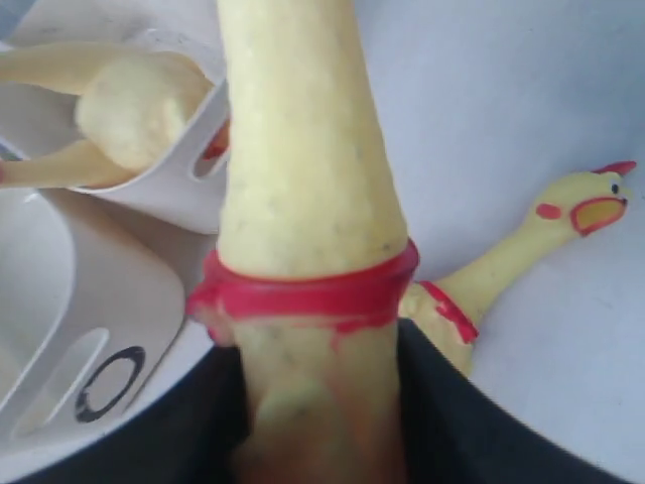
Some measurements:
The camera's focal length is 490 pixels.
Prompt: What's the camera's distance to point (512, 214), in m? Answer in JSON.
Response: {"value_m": 0.361}

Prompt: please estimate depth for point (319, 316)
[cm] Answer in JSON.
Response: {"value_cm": 8.0}

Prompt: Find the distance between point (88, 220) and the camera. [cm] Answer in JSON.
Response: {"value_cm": 32.0}

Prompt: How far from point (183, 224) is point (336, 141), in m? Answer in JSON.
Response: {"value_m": 0.322}

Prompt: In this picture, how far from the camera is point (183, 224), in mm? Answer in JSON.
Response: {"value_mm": 385}

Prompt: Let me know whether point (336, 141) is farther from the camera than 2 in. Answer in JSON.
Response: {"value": true}

